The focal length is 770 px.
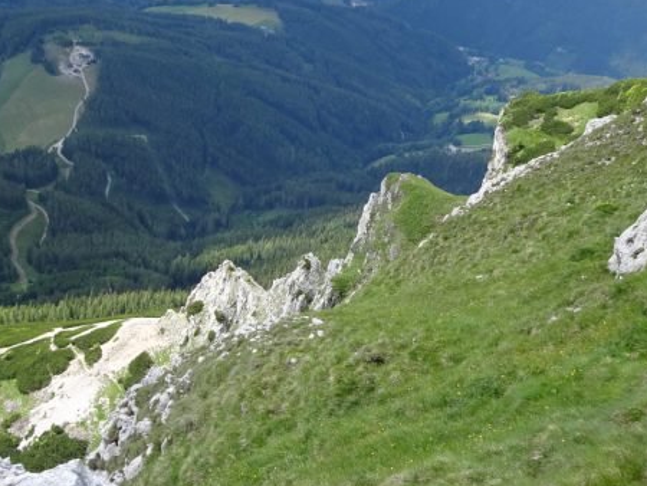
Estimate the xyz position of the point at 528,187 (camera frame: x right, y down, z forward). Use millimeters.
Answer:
(17648, -4707, 64596)

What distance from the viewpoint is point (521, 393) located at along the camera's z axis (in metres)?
32.8

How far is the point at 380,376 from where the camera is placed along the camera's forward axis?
3987cm

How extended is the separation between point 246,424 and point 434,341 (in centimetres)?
1111

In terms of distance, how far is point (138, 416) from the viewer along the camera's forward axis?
53.9 meters

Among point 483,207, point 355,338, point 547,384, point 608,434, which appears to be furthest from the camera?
point 483,207

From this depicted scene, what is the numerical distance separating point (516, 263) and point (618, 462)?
23155 mm

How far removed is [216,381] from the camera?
48.2 meters

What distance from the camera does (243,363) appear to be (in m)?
48.0

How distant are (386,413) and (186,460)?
12339 mm

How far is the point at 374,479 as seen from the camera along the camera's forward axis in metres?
32.2

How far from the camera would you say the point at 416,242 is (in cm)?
7552

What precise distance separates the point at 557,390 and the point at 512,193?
118 ft

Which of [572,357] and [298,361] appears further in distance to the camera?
[298,361]

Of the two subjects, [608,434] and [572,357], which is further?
[572,357]

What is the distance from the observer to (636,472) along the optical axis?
83.8 ft

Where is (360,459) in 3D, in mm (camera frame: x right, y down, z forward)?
(1726, 9691, 34411)

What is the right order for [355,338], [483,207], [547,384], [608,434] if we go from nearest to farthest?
[608,434] < [547,384] < [355,338] < [483,207]

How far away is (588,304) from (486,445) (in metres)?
9.93

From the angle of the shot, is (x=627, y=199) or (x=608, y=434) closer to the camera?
(x=608, y=434)

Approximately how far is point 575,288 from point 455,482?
47.8 ft

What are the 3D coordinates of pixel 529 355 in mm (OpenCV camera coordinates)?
(9673, 5270, 35204)

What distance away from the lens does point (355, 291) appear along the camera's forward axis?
2687 inches
